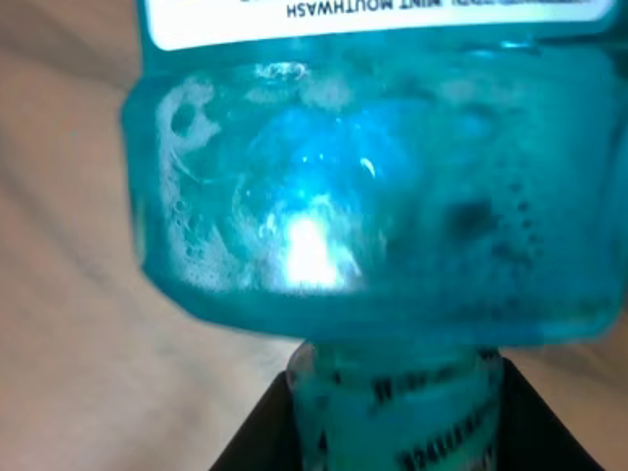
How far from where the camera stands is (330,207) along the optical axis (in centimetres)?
6.1

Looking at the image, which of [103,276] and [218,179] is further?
[103,276]

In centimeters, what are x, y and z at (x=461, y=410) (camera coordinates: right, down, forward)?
(2.0, 2.3, 6.8)

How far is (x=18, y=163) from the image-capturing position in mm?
141

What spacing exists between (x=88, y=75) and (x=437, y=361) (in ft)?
0.335

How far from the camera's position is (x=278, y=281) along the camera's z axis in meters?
0.064

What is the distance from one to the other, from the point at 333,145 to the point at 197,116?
0.018 m

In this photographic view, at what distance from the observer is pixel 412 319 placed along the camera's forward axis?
6.1 cm

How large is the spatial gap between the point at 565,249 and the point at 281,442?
0.045 metres

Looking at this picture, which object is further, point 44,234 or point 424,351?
point 44,234

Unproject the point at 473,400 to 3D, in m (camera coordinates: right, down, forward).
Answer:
(0.021, 0.022, 0.069)

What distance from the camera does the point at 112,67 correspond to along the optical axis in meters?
0.122

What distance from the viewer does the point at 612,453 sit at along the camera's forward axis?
4.62 inches

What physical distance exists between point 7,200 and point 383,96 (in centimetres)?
12.4

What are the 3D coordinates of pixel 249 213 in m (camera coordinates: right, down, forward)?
(-0.007, -0.003, 0.064)

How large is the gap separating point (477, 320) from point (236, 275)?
0.030m

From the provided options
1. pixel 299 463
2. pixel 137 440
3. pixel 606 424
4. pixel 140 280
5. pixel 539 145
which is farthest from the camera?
pixel 137 440

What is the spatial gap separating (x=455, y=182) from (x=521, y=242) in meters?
0.010

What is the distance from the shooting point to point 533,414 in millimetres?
71

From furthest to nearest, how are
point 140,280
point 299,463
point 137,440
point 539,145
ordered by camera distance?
point 137,440 > point 140,280 > point 299,463 > point 539,145

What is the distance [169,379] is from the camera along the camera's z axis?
153 millimetres

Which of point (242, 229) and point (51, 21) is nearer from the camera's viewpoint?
point (242, 229)

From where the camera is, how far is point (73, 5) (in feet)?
0.391
